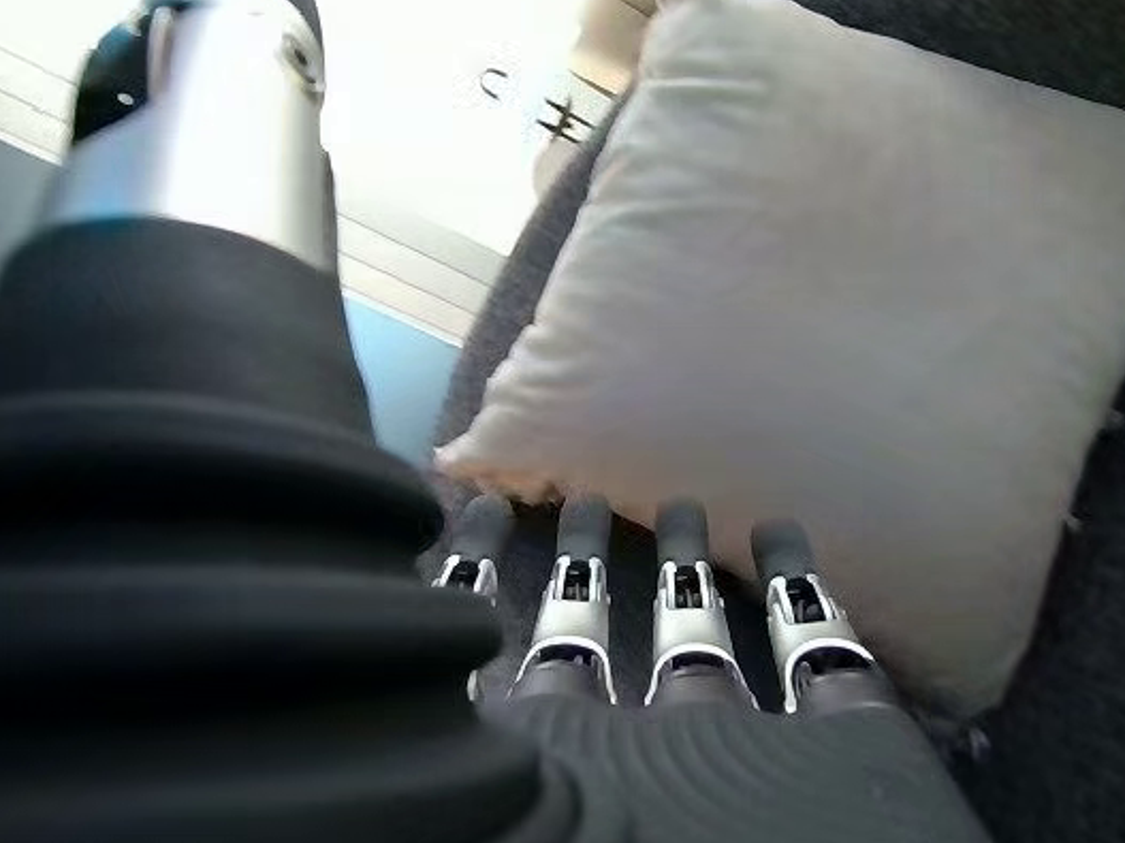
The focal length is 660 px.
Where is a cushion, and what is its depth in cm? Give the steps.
Position in the image: (863, 314)
Endpoints: (594, 186), (1096, 426)
Apparent span = √((1096 − 594)² + (426 − 186)²) = 556 px
Physical span ≈ 33.4 cm
Depth = focal length × physical span ÷ apparent span = 660 × 33.4 ÷ 556 = 39.6 cm
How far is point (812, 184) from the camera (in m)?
0.403
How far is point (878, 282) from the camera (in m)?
0.397
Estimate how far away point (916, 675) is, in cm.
42.0
